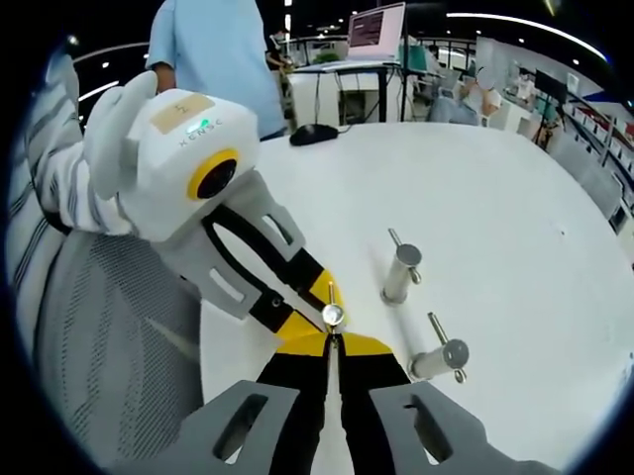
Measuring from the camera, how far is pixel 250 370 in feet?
0.488

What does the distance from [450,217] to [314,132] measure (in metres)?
0.328

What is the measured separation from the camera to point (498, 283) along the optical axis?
175 mm

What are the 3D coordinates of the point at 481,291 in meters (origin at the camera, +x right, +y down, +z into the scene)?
(0.164, 0.053, 0.174)

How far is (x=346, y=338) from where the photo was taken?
4.03 inches

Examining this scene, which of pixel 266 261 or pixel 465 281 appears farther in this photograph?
pixel 465 281

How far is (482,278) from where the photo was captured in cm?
18.3

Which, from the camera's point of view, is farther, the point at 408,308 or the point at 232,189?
the point at 408,308

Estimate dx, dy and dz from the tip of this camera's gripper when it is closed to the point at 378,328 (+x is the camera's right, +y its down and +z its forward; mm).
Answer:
(41, 14, 43)

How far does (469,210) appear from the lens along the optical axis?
0.252 m

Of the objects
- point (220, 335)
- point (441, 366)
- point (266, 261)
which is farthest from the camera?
point (220, 335)

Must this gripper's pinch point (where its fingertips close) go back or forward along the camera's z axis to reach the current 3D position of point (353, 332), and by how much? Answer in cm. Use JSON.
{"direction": "forward", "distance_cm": 4.3}

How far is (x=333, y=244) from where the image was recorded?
233 millimetres

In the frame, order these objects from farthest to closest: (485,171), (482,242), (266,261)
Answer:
(485,171) > (482,242) > (266,261)

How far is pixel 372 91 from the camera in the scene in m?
1.709

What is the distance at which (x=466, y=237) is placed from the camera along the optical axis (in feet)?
0.728

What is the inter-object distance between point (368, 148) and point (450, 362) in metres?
0.388

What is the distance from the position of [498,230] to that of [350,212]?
218 mm

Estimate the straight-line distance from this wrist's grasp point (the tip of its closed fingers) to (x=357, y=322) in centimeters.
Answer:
5.4

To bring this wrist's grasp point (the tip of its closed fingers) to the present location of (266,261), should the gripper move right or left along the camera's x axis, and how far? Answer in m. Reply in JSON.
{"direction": "left", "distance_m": 0.044}

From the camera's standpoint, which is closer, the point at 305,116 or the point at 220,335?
the point at 220,335

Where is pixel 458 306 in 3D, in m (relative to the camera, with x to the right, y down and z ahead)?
(0.127, 0.064, 0.169)

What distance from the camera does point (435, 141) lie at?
409mm

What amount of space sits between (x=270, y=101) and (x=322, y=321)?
2.236ft

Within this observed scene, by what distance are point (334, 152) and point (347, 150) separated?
1.02 inches

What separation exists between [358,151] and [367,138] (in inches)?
3.13

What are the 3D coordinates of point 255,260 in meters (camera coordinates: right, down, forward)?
(-0.082, 0.022, 0.227)
